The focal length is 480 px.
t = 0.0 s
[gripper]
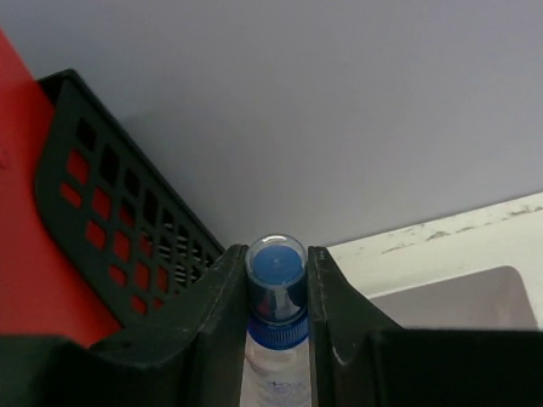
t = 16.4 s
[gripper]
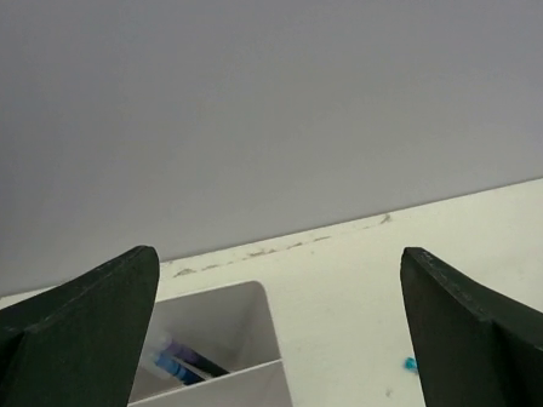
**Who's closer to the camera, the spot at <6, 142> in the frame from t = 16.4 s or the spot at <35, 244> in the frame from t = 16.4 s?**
spot at <6, 142> in the frame from t = 16.4 s

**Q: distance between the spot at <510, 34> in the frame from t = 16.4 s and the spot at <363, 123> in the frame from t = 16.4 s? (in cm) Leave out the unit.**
15.0

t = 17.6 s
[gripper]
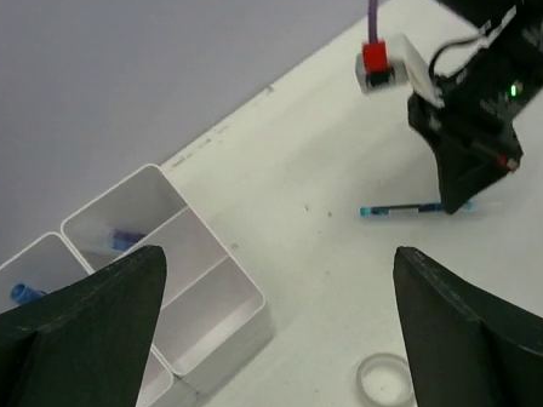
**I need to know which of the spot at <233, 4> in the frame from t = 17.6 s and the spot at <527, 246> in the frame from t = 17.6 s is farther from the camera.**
spot at <233, 4> in the frame from t = 17.6 s

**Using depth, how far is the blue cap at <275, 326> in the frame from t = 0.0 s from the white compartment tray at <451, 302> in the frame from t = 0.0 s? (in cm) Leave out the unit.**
16.6

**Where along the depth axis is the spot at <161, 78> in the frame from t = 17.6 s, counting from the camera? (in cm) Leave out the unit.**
53.1

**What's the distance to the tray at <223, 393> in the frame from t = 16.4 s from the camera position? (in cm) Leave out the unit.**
29.1

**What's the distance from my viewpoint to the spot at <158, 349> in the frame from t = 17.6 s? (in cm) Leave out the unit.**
41.8

